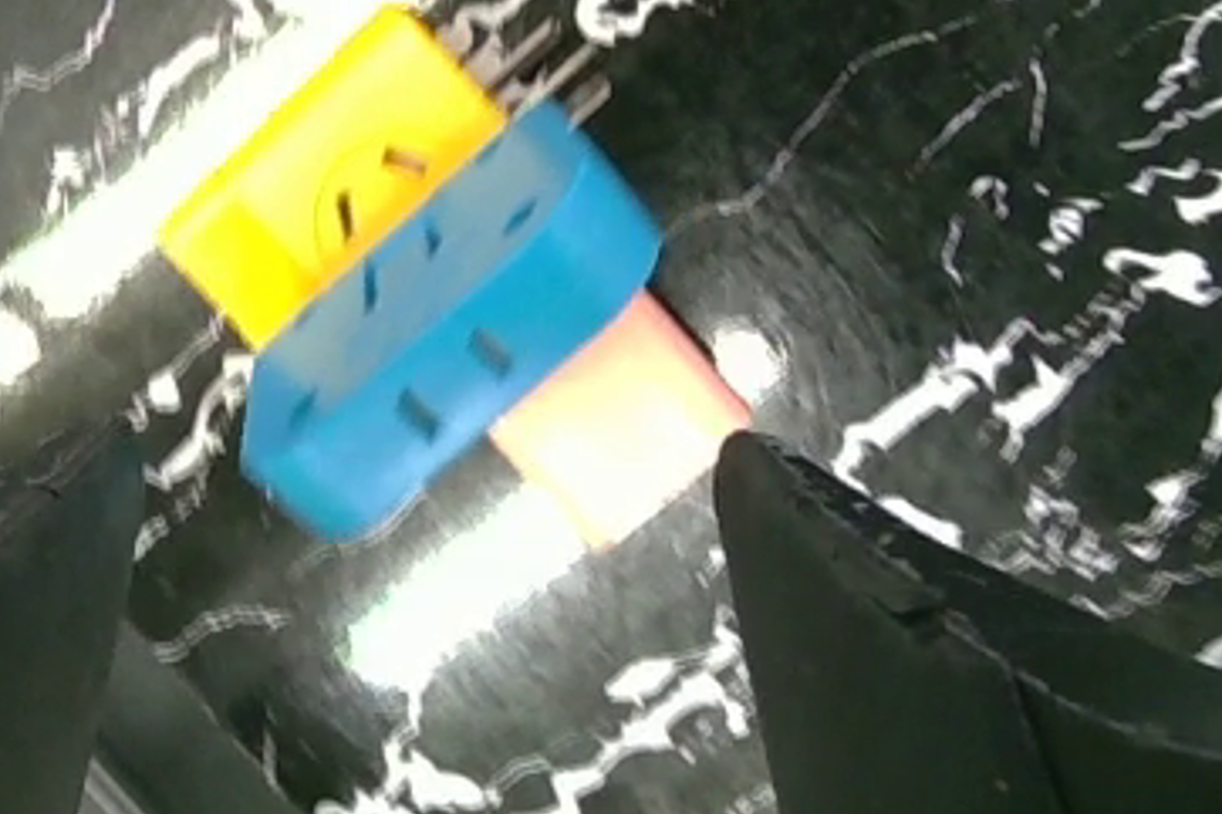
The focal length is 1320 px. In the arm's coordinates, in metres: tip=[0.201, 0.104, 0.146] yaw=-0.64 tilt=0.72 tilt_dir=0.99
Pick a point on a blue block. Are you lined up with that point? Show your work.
Blue block: at (521, 258)
Where the gripper would land if lowered straight down: (440, 411)
Gap right in the image ≈ 0.010 m
Gap up in the image ≈ 0.020 m
Image right, in the arm's axes = (cos(yaw), sin(yaw)) = (cos(-0.64), sin(-0.64)) = (0.802, -0.597)
Image up, in the arm's axes = (-sin(yaw), cos(yaw)) = (0.597, 0.802)
Move = gap right · image right + gap up · image up = 0.010 · (0.802, -0.597) + 0.020 · (0.597, 0.802) = (0.020, 0.010) m
New position = tip + move = (0.201, 0.104) + (0.020, 0.010) = (0.221, 0.114) m
Length of the move = √(0.020² + 0.010²) = 0.022 m
Lined up (within 0.02 m)? 0.022 ≥ 0.02, so no
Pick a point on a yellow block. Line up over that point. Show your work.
Yellow block: at (393, 113)
Where the gripper would land if lowered straight down: (440, 411)
Gap right in the image ≈ -0.010 m
Gap up in the image ≈ 0.037 m
Image right, in the arm's axes = (cos(yaw), sin(yaw)) = (cos(-0.64), sin(-0.64)) = (0.802, -0.597)
Image up, in the arm's axes = (-sin(yaw), cos(yaw)) = (0.597, 0.802)
Move = gap right · image right + gap up · image up = -0.010 · (0.802, -0.597) + 0.037 · (0.597, 0.802) = (0.014, 0.036) m
New position = tip + move = (0.201, 0.104) + (0.014, 0.036) = (0.215, 0.140) m
Length of the move = √(0.014² + 0.036²) = 0.039 m
Lined up before the move (within 0.02 m)? 0.039 ≥ 0.02, so no
